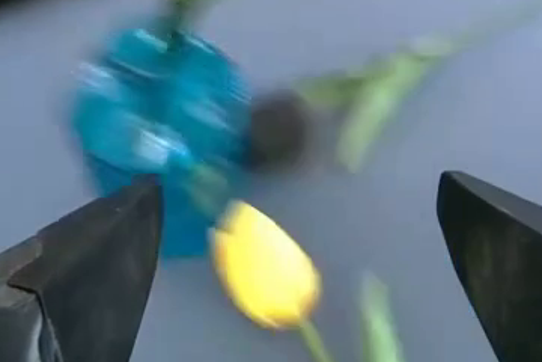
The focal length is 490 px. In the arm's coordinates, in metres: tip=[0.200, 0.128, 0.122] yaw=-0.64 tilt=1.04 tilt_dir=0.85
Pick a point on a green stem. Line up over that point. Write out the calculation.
Green stem: pixel (309, 334)
Spot straight below the gripper: (242, 340)
Gap right in the picture ~ 0.029 m
Gap up in the picture ~ 0.003 m
Picture right, in the arm's axes = (cos(yaw), sin(yaw)) = (cos(-0.64), sin(-0.64)) = (0.802, -0.597)
Picture up, in the arm's axes = (-sin(yaw), cos(yaw)) = (0.597, 0.802)
Move = gap right * picture right + gap up * picture up = 0.029 * (0.802, -0.597) + 0.003 * (0.597, 0.802) = (0.025, -0.015) m
Goal = tip + move = (0.200, 0.128) + (0.025, -0.015) = (0.225, 0.113) m
Distance to move = sqrt(0.025**2 + (-0.015)**2) = 0.029 m
Already lined up (within 0.02 m)? 0.029 >= 0.02, so no
